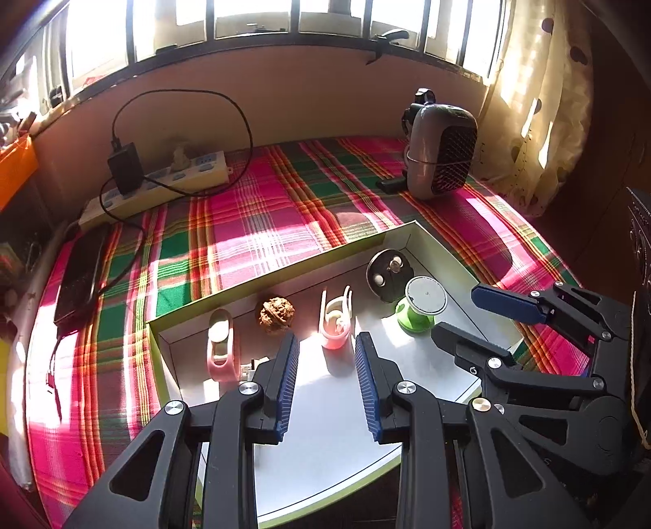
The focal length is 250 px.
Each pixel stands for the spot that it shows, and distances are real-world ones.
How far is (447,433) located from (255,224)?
0.26m

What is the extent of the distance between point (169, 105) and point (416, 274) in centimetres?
44.6

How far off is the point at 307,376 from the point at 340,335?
3.7 cm

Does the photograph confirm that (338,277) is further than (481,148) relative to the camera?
No

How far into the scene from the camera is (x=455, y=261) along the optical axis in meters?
0.20

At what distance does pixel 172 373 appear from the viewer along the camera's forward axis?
147mm

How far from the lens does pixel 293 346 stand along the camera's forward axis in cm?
10.9

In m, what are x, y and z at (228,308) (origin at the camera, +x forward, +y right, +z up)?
(0.174, -0.072, -0.024)

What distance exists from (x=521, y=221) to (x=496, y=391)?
0.37 m

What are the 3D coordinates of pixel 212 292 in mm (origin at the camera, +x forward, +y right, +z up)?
(202, -98, -14)

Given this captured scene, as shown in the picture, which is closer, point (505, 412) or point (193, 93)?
point (505, 412)

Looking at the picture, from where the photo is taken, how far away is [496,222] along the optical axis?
30.5cm

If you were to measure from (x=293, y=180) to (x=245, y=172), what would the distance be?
0.08m

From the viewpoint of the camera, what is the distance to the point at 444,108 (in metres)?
0.22

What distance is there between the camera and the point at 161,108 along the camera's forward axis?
0.28 metres

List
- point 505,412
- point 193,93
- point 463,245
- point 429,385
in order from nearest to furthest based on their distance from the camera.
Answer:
1. point 505,412
2. point 429,385
3. point 463,245
4. point 193,93

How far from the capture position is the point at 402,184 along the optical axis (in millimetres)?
329

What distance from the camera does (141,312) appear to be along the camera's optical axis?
0.598 ft

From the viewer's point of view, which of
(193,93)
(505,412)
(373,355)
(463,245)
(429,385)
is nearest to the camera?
(505,412)

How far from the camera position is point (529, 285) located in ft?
0.75

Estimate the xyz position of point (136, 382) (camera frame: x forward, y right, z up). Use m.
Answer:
(0.144, -0.149, -0.084)

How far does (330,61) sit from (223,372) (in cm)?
48.4

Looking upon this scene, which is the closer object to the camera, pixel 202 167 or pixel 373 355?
pixel 373 355
